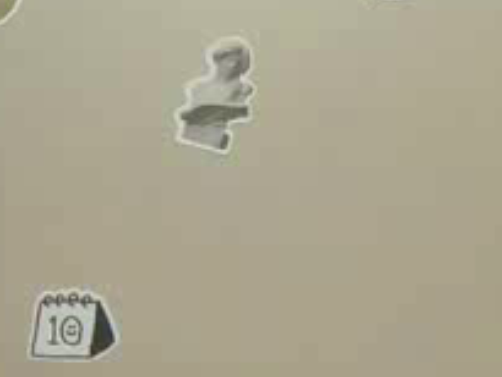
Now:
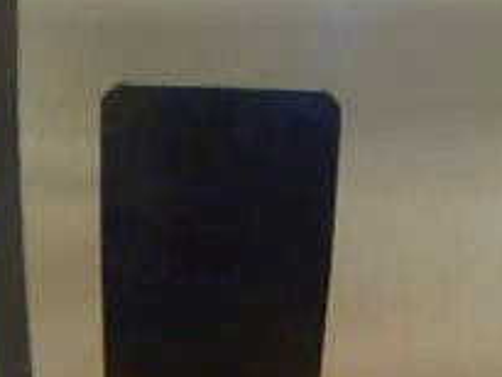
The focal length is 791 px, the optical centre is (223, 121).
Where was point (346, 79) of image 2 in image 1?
out of view
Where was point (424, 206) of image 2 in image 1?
[1, 232]
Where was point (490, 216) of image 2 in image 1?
[27, 237]
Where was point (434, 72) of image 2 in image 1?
[4, 180]
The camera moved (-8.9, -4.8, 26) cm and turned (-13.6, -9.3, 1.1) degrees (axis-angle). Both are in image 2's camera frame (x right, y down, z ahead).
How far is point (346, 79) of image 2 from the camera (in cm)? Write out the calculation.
Match in image 1: out of view, so can't triangulate
Depth by eye ~ 14.9 cm
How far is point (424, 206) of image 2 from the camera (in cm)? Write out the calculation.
Match in image 1: (1, 232)
Lens distortion: too large to triangulate
Depth by eye ~ 15.3 cm
